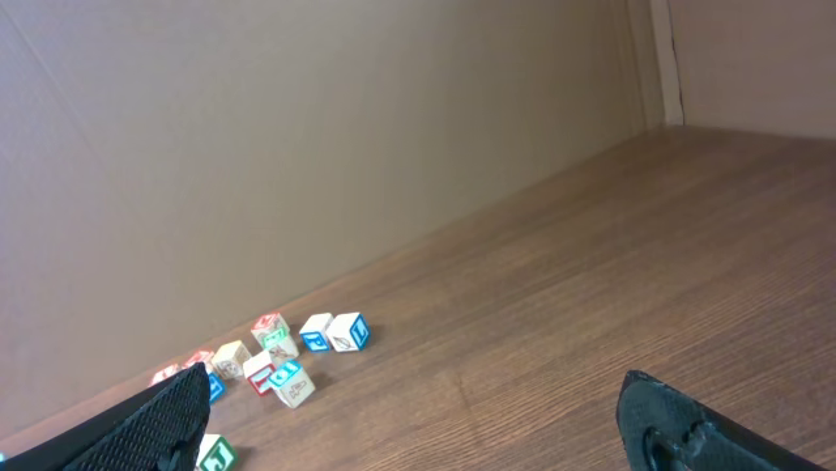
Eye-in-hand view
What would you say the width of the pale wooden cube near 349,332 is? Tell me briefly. Roughly 1.8 inches.
